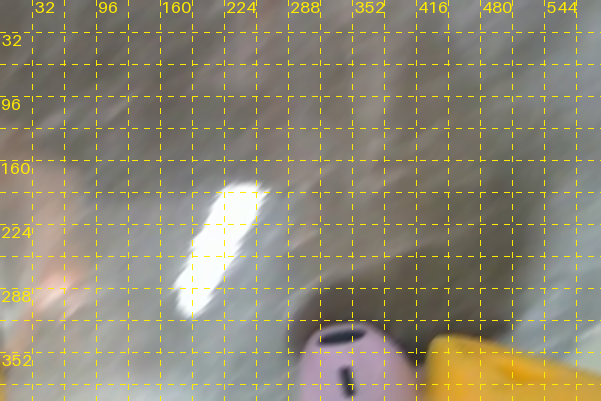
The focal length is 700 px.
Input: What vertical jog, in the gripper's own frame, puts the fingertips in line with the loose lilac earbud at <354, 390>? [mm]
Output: Down: 1 millimetre.
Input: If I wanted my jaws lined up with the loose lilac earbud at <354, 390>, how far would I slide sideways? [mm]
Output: Right: 19 millimetres.
